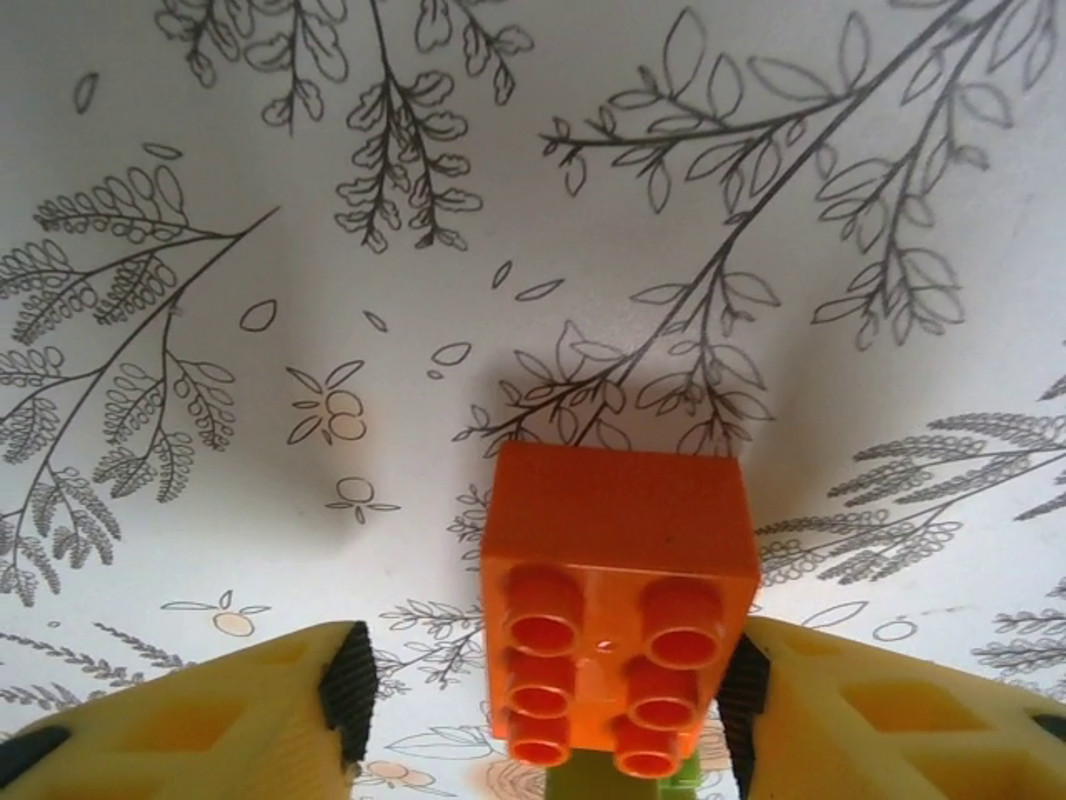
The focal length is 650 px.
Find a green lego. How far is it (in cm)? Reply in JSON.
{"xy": [590, 767], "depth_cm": 10.9}
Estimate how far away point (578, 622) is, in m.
0.073
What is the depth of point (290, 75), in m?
0.060
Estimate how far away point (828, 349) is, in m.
0.074
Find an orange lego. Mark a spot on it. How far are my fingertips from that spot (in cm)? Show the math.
Where the fingertips would meet: pixel (546, 647), depth ~ 9.3 cm
Orange lego: pixel (620, 559), depth ~ 7.2 cm
Ahead = object depth - fingertip depth = 7.2 - 9.3 = -2.1 cm
Right of the fingertips ~ 0.8 cm
Down from the fingertips ~ -1.8 cm
Distance = sqrt(ahead**2 + right**2 + down**2) = sqrt((-2.1)**2 + 0.8**2 + (-1.8)**2) = 2.9 cm
